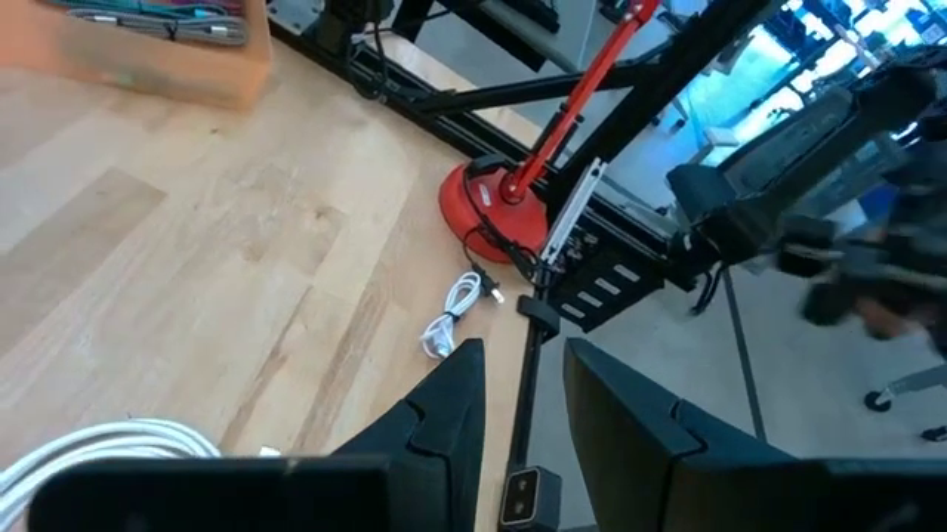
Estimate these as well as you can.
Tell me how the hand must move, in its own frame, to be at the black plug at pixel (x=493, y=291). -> Right 0.2 inches; down 5.9 inches; forward 15.7 inches.
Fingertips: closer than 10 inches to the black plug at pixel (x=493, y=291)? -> No.
